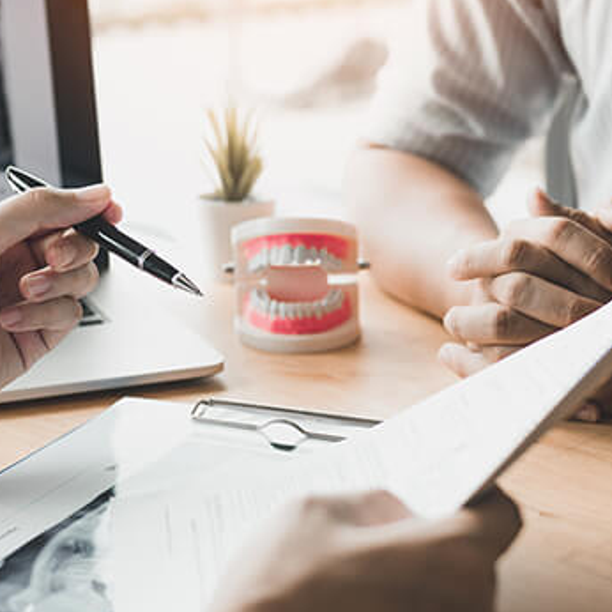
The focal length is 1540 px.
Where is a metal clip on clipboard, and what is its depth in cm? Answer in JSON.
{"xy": [280, 423], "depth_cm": 82.4}
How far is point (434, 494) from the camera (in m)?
0.662
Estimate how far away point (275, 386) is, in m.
0.917
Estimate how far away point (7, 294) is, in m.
0.876
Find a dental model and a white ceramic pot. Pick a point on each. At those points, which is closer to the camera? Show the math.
Dental model: pixel (296, 283), depth ≈ 97.7 cm
White ceramic pot: pixel (223, 225), depth ≈ 112.4 cm
Depths: 97.7 < 112.4
Closer to the camera: dental model
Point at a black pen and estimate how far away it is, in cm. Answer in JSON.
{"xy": [112, 237], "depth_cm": 84.6}
